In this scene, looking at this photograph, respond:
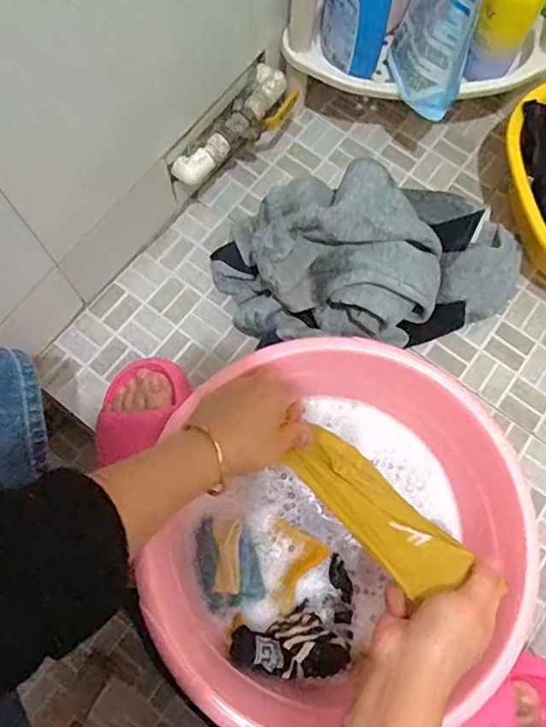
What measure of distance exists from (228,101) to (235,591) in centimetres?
52.5

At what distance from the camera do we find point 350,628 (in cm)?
52.5

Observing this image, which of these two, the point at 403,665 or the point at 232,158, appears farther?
the point at 232,158

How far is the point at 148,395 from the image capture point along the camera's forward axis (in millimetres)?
559

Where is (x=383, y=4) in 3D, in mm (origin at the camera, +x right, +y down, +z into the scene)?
(110, -360, 551)

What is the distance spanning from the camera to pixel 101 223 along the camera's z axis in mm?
578

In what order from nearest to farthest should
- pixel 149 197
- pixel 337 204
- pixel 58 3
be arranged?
pixel 58 3 < pixel 337 204 < pixel 149 197

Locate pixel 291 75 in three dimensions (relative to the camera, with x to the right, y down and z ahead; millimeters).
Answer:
(22, -341, 649)

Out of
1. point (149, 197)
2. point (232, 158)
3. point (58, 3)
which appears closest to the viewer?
point (58, 3)

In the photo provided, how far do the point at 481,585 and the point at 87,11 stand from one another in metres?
0.507

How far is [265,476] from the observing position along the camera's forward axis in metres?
0.583

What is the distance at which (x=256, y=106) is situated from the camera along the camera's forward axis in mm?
624

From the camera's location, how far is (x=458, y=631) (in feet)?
1.248

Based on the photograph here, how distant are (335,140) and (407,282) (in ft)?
0.969

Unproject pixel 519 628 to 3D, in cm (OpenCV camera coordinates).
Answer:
(20.0, 21.5, 44.5)

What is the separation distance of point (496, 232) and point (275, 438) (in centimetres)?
34.8

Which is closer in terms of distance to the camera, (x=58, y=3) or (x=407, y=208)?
(x=58, y=3)

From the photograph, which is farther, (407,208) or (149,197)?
(149,197)

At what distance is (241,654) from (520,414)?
39.7cm

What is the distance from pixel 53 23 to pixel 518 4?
0.438 metres

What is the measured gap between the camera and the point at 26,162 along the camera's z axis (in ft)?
1.493

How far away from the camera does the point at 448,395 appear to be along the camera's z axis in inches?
20.89

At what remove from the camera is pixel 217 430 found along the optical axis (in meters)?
0.438
